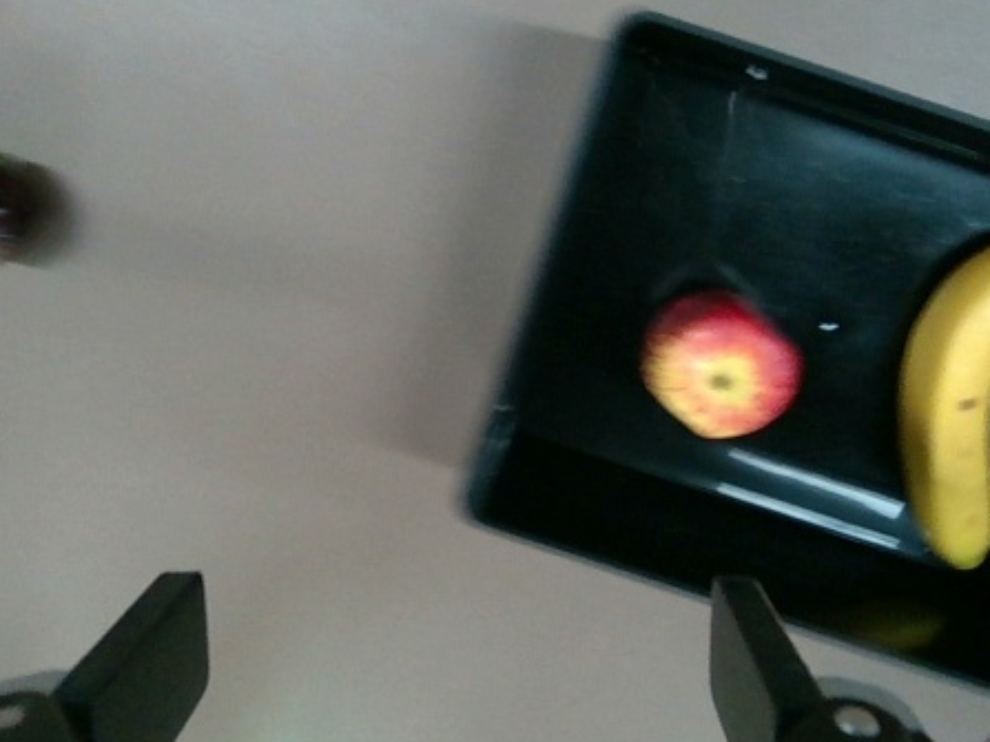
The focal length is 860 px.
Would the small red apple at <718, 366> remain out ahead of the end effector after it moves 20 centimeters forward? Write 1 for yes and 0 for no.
1
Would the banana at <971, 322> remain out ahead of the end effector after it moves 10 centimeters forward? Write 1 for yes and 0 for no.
1
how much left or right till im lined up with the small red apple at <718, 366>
Probably 10.8 centimeters to the right.
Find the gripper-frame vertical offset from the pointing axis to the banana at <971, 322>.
Shift 2.8 centimeters up.
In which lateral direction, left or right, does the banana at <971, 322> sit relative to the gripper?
Right, I think.
